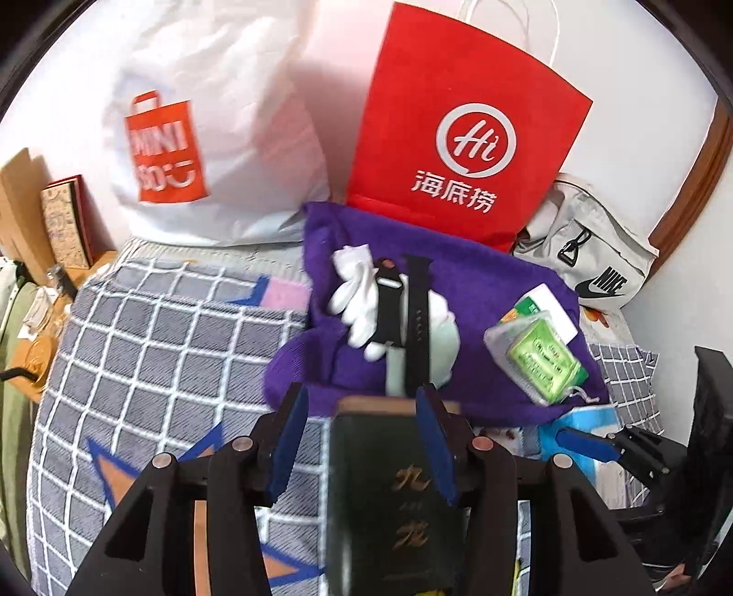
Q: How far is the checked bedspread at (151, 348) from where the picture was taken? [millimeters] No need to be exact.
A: about 194 mm
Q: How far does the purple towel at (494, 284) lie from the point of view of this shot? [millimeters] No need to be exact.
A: about 329 mm
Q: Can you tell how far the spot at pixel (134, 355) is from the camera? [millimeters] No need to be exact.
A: about 185 mm
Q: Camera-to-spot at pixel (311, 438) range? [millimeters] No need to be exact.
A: about 192 mm
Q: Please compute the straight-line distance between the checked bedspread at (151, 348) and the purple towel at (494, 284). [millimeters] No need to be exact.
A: about 382 mm
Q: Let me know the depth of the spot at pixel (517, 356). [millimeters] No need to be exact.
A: about 249 mm
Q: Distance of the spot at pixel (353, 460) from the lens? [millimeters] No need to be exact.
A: about 135 mm
